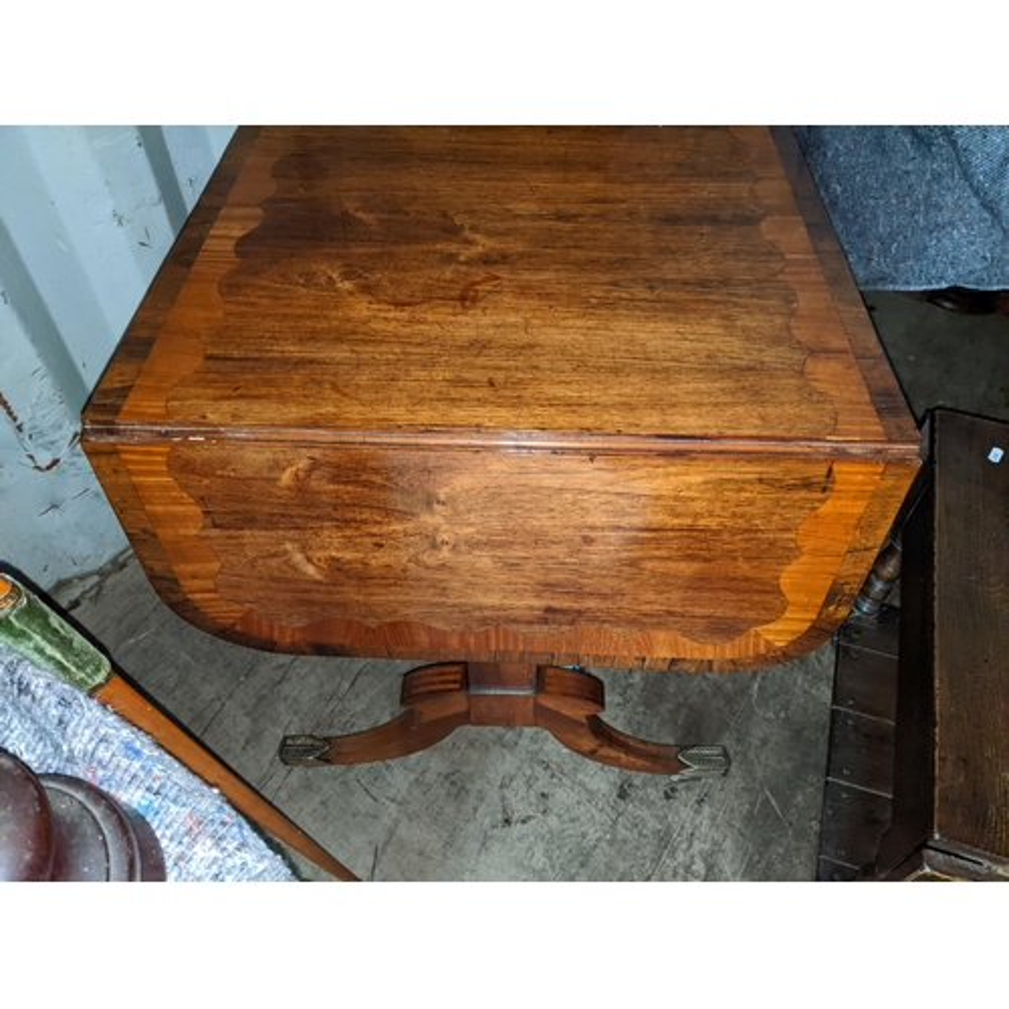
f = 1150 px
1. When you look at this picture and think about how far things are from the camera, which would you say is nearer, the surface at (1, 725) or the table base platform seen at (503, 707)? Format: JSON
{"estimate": "surface at (1, 725)"}
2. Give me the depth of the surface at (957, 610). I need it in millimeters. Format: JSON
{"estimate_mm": 1160}
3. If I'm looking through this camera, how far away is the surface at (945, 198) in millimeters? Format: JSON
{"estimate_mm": 1112}
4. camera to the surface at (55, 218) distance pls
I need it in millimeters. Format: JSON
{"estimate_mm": 1269}
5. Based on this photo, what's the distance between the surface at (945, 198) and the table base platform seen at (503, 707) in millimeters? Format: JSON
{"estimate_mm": 703}
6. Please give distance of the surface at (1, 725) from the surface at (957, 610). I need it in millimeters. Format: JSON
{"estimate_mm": 884}
